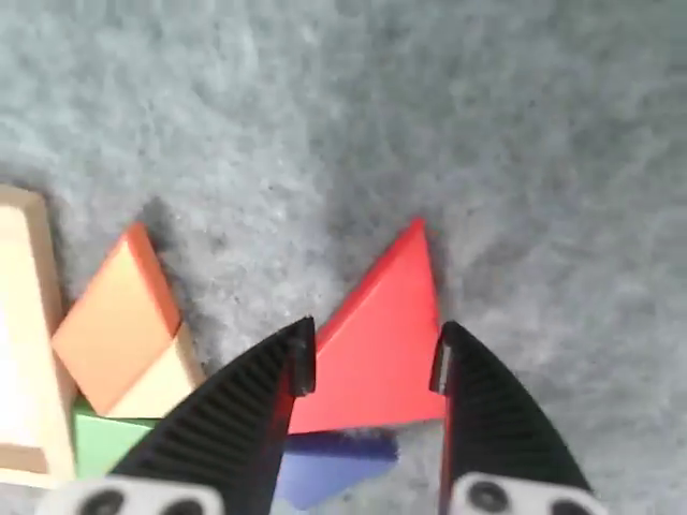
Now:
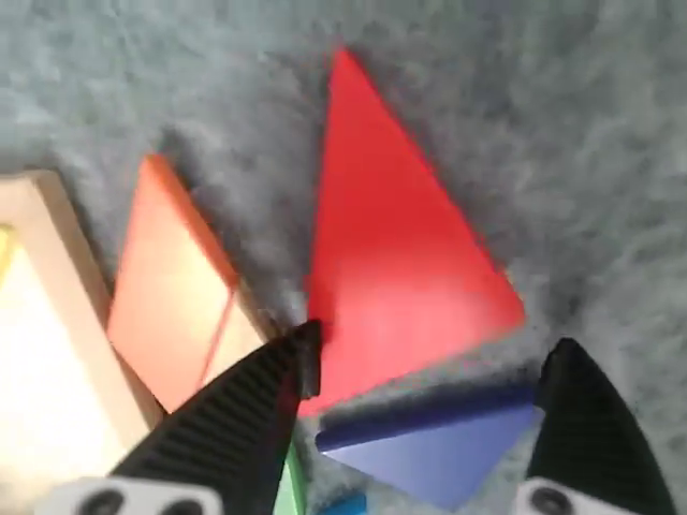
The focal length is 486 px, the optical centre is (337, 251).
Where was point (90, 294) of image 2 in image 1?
[45, 304]
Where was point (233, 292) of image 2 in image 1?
[173, 337]
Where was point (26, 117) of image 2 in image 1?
[30, 148]
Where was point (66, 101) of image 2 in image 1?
[74, 150]
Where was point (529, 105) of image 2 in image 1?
[449, 283]
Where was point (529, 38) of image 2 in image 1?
[466, 244]
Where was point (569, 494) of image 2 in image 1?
on the gripper
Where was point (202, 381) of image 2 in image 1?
[123, 389]
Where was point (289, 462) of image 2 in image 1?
hidden
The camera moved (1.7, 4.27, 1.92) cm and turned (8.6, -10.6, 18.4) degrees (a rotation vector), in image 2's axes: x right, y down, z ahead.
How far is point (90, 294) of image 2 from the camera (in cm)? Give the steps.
Match in image 1: (45, 304)
Lens distortion: small
Corrected for the turn = (45, 304) rotated by (-8.6, 10.6, -18.4) degrees = (187, 444)
Shift in y = 444 - 294 = 150 px
Pixels from centre = 444 - 251 = 193 px
Depth = (focal length * move down - pixels from centre * move ahead) / shift = (486 * 4.27 - 193 * 1.92) / 150 = (2075.22 - 370.56) / 150 = 1704.66 / 150 = 11.4 cm
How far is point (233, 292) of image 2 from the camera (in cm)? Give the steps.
Match in image 1: (173, 337)
Lens distortion: small
Corrected for the turn = (173, 337) rotated by (-8.6, 10.6, -18.4) degrees = (309, 443)
Shift in y = 443 - 292 = 151 px
Pixels from centre = 443 - 251 = 192 px
Depth = (focal length * move down - pixels from centre * move ahead) / shift = (486 * 4.27 - 192 * 1.92) / 151 = (2075.22 - 368.64) / 151 = 1706.58 / 151 = 11.3 cm
